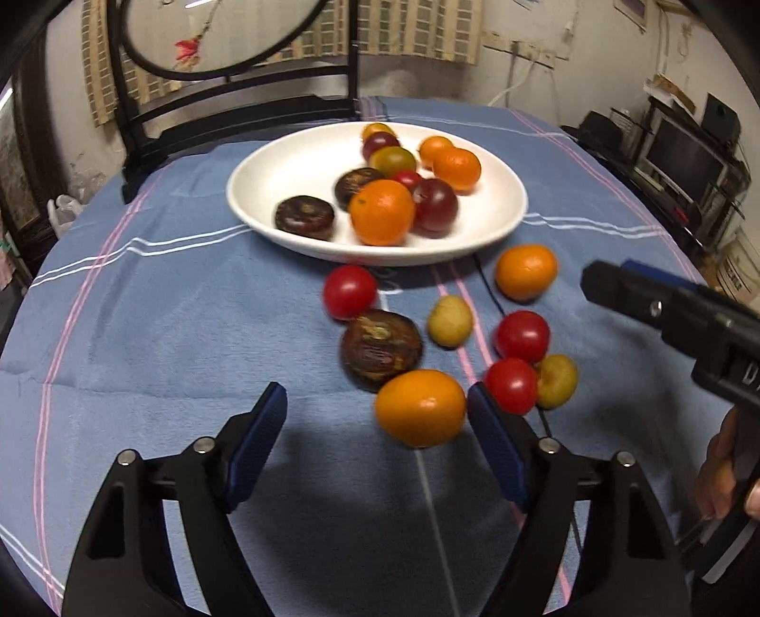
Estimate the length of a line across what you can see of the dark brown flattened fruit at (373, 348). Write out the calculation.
Real span: about 4.1 cm
Opposite edges: (343, 366), (415, 325)
Span in the image = sqrt((415 - 343)^2 + (366 - 325)^2) = 83 px
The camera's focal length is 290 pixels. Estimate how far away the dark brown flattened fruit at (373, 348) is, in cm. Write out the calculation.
Distance from the camera = focal length * real span / span in the image = 290 * 4.1 / 83 = 14.3 cm
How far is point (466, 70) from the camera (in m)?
0.769
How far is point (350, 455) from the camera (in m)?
0.121
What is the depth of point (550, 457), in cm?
6.3
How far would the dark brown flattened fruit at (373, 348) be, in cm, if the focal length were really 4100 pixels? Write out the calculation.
Distance from the camera = focal length * real span / span in the image = 4100 * 4.1 / 83 = 202.5 cm
